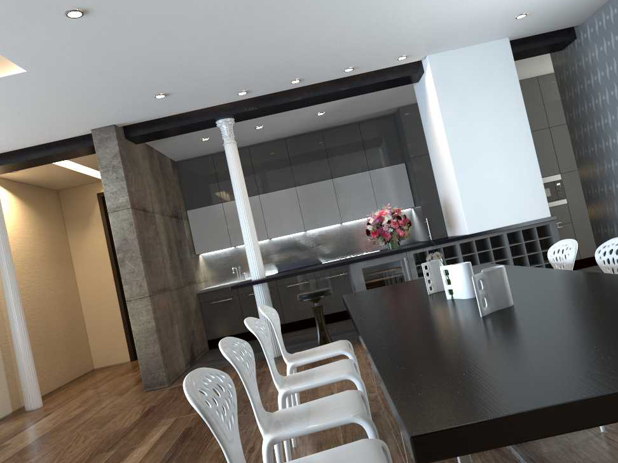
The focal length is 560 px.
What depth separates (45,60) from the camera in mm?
4333

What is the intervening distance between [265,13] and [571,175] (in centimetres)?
602

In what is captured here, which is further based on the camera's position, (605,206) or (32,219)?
(32,219)

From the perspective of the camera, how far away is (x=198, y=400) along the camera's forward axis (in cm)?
158

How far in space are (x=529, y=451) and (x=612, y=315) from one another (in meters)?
1.16

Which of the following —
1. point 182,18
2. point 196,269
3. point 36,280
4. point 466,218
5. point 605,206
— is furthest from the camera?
point 196,269

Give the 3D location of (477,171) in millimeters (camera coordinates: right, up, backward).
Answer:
(1877, 672, -6260)

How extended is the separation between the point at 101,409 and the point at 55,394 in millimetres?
2156

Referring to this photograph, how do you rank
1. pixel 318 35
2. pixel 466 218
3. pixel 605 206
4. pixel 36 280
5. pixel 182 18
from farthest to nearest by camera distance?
pixel 36 280
pixel 605 206
pixel 466 218
pixel 318 35
pixel 182 18

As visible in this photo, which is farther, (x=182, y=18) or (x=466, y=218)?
(x=466, y=218)

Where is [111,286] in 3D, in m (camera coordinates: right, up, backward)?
(-3.23, -0.89, -9.22)

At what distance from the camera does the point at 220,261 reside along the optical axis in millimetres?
9333

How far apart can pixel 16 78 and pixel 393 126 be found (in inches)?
228

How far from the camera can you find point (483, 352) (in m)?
1.64

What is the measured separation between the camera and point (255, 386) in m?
2.48

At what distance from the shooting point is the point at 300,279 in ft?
27.9

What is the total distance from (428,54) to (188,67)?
108 inches

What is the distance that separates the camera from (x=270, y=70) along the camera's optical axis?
567 cm

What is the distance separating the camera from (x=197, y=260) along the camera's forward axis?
9055mm

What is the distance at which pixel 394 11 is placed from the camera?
4847 millimetres

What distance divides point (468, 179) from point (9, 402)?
5979 mm

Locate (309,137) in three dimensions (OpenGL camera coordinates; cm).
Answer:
(1, 150, -900)

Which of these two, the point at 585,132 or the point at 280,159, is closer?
the point at 585,132
